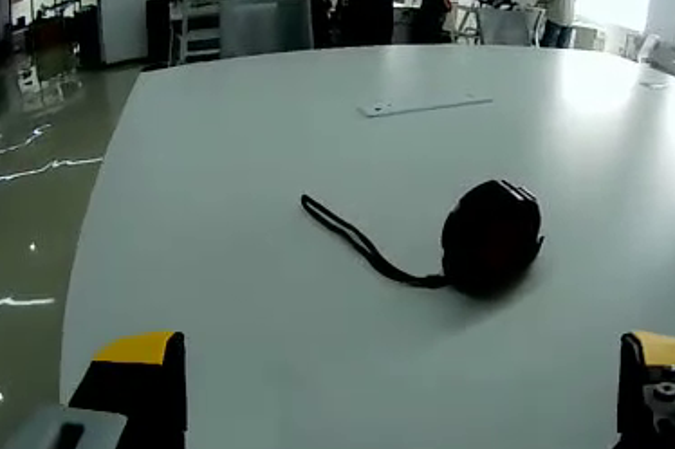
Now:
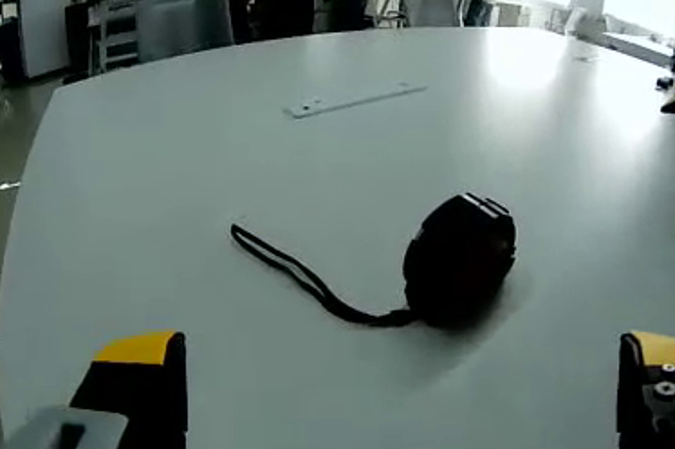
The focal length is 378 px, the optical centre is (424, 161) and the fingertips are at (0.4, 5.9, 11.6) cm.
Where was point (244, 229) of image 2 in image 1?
[313, 199]
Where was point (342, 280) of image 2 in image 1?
[390, 246]
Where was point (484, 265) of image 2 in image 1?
[513, 246]
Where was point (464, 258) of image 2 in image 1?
[494, 233]
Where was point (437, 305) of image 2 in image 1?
[468, 275]
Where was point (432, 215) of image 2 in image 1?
[468, 193]
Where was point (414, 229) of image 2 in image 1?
[453, 205]
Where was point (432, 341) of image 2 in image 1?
[461, 306]
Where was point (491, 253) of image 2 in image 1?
[520, 233]
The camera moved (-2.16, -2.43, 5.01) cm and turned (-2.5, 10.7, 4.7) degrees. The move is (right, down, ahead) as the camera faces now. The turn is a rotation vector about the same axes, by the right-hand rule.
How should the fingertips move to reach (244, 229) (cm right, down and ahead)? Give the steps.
Same point in image 1: (313, 199)
Lens distortion: too large to triangulate
Depth ≈ 31.9 cm
Right of the camera ≈ -16.7 cm
Down from the camera ≈ 6.4 cm
Offset = (right, down, depth) - fingertips = (-16.7, 6.4, 31.9) - (0.4, 5.9, 11.6) = (-17.1, 0.5, 20.3) cm
Would closing now pinch that exact spot? no
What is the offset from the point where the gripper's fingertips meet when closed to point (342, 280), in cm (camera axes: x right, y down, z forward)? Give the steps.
Same point in image 1: (390, 246)
Lens distortion: too large to triangulate
Depth ≈ 29.6 cm
Right of the camera ≈ -6.8 cm
Down from the camera ≈ 9.9 cm
Offset = (right, down, depth) - fingertips = (-6.8, 9.9, 29.6) - (0.4, 5.9, 11.6) = (-7.2, 4.0, 18.0) cm
Would closing now pinch that exact spot? no
